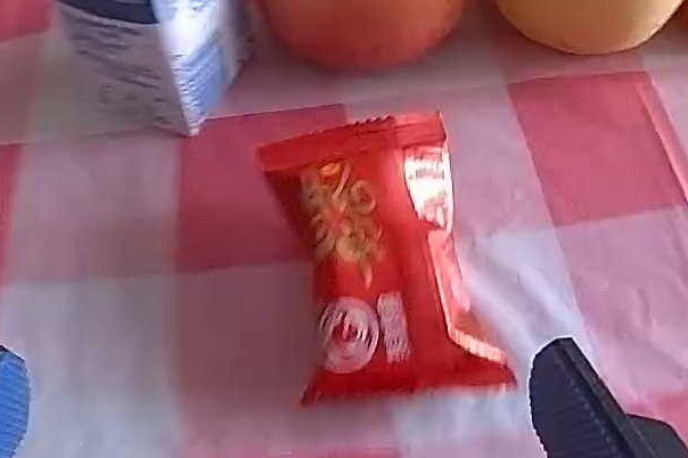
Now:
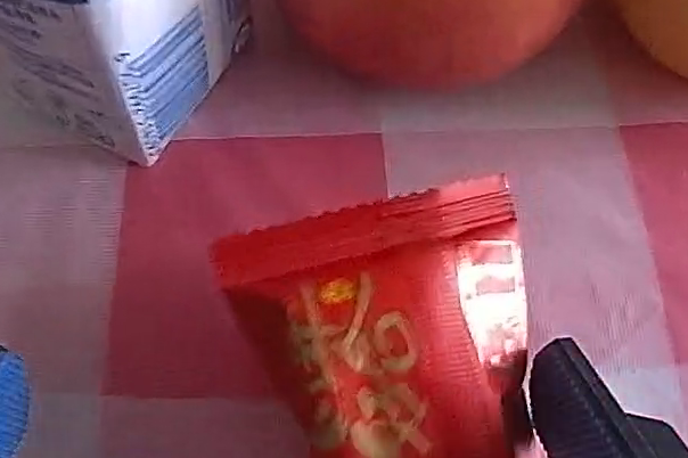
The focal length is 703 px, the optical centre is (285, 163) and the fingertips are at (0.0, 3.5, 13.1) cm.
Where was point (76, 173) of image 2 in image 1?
[144, 145]
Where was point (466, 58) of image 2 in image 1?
[389, 50]
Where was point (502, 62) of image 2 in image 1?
[413, 50]
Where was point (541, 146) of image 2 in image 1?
[453, 100]
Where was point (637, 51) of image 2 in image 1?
[514, 32]
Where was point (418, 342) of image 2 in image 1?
[377, 196]
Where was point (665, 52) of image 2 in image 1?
[529, 31]
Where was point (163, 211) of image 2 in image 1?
[206, 162]
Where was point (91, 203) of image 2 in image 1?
[156, 163]
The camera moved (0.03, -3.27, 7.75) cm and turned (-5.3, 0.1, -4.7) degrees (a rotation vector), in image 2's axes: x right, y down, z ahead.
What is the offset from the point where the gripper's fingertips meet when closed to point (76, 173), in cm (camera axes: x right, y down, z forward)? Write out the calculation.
In image 1: (144, 145)
Lens distortion: small
Corrected for the turn = (144, 145) rotated by (5.3, -0.1, 4.7) degrees = (146, 68)
Disparity in y = 68 - 173 = -105 px
Pixels from centre = 68 - 163 = -95 px
Depth = (focal length * move down - pixels from centre * move ahead) / disparity = (703 * (-3.27) - (-95) * 7.75) / (-105) = (-2298.81 - (-736.25)) / (-105) = -1562.56 / (-105) = 14.9 cm
Right of the camera = (x - centre x) * depth / focal length = (76 - 285) * 14.9 / 703 = -4.4 cm
Down from the camera = (y - centre y) * depth / focal length = (173 - 163) * 14.9 / 703 = 0.2 cm
From the fingertips = (right, down, depth) - fingertips = (-4.4, 0.2, 14.9) - (0.0, 3.5, 13.1) = (-4.4, -3.3, 1.8) cm
Would the fingertips close on that exact spot? no
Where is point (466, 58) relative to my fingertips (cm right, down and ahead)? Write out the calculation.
In image 1: (389, 50)
Lens distortion: small
Corrected for the turn = (389, 50) rotated by (5.3, -0.1, 4.7) degrees = (401, -9)
Disparity in y = -9 - 58 = -67 px
Pixels from centre = -9 - 163 = -172 px
Depth = (focal length * move down - pixels from centre * move ahead) / disparity = (703 * (-3.27) - (-172) * 7.75) / (-67) = (-2298.81 - (-1333)) / (-67) = -965.81 / (-67) = 14.4 cm
Right of the camera ≈ 3.9 cm
Down from the camera ≈ -2.2 cm
From the fingertips = (right, down, depth) - fingertips = (3.9, -2.2, 14.4) - (0.0, 3.5, 13.1) = (3.9, -5.7, 1.3) cm
Would the fingertips close on that exact spot? no
